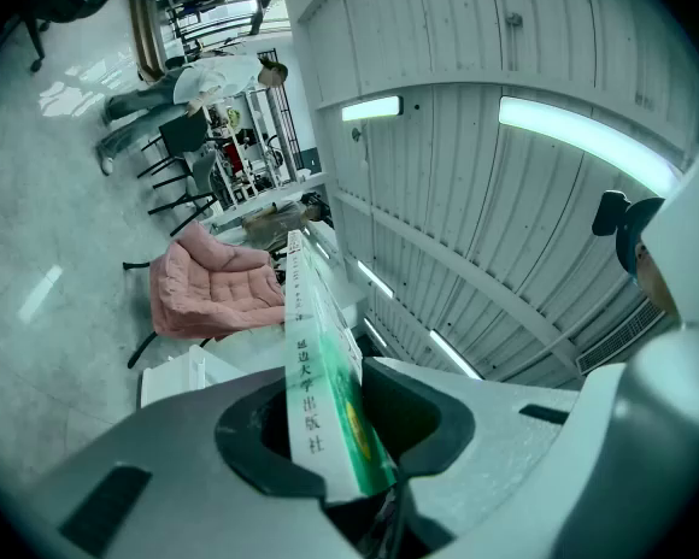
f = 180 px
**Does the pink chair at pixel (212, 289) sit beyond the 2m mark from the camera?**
no

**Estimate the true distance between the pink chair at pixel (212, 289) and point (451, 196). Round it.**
2.3m

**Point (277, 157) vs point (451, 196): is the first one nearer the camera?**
no

